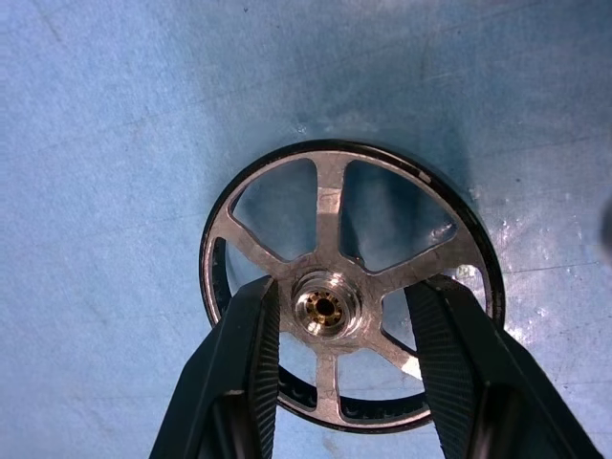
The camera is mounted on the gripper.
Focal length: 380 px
Prompt: Tell me whether pixel (585,356) is closer to the camera than pixel (490,130). True or false?
Response: False

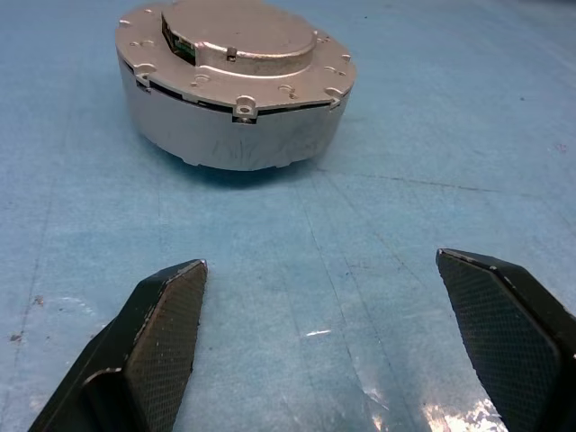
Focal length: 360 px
Prompt: Tell me whether pixel (483,93) is closer to the camera than pixel (281,287). True or false?
Response: False

